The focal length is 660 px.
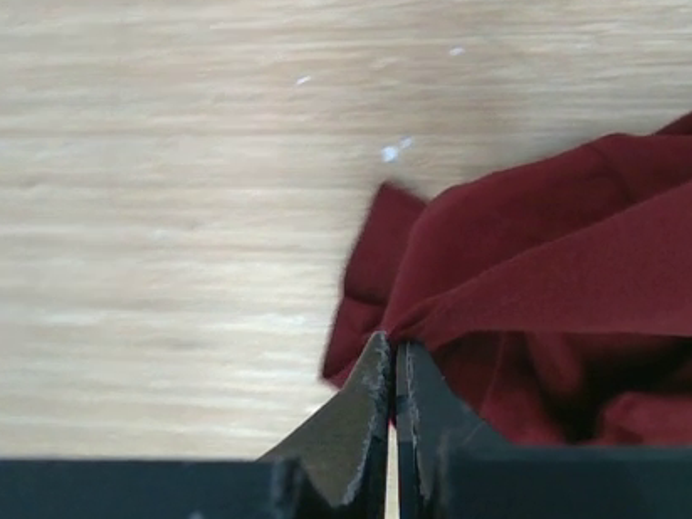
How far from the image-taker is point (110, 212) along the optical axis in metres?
0.389

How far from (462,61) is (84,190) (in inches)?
8.80

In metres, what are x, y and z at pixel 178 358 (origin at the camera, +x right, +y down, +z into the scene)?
(-0.095, 0.057, 0.390)

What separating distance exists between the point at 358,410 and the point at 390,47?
0.274 meters

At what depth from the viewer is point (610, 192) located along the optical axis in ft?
0.967

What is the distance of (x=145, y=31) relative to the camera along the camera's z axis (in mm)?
371

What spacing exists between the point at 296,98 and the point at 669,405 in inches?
9.37

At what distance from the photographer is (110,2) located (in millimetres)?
374

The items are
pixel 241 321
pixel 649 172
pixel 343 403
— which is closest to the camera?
pixel 343 403

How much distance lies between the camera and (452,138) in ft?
1.109

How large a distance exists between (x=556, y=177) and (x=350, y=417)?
232mm

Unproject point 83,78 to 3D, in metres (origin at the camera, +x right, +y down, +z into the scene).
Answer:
(-0.145, -0.100, 0.382)

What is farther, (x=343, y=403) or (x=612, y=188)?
(x=612, y=188)

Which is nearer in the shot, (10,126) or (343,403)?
(343,403)

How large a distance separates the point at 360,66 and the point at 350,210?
0.075 m

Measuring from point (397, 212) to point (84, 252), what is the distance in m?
0.185

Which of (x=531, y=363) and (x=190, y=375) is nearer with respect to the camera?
(x=531, y=363)

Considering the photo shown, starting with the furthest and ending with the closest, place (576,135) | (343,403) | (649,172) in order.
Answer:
(576,135), (649,172), (343,403)

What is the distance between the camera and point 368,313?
351 millimetres

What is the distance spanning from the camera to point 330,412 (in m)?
0.101

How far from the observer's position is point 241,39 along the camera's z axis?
1.176ft

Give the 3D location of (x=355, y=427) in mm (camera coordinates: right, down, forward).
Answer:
(1, 24, 94)

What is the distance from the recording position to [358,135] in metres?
0.350
